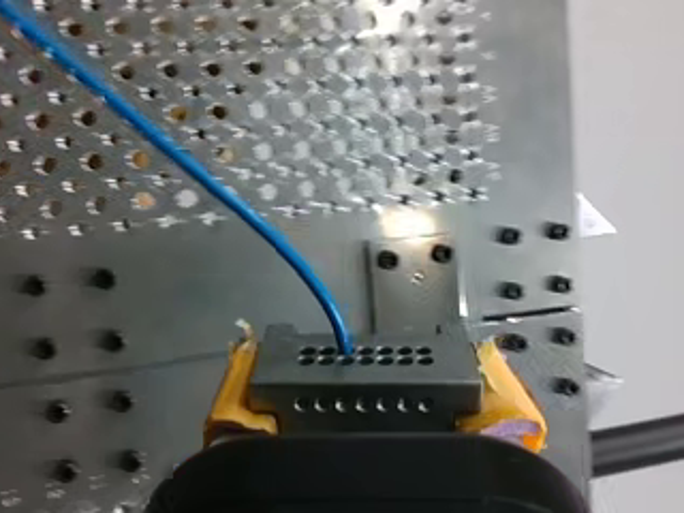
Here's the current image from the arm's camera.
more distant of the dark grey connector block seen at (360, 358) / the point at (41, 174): The point at (41, 174).
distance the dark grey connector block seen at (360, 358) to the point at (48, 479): 25.9 centimeters.
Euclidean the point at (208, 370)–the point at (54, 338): 7.3 centimeters.
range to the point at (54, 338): 30.7 centimeters.
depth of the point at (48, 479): 31.2 centimeters.
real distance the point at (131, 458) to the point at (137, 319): 6.9 centimeters.
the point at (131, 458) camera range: 31.8 centimeters.
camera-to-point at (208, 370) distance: 32.4 centimeters.
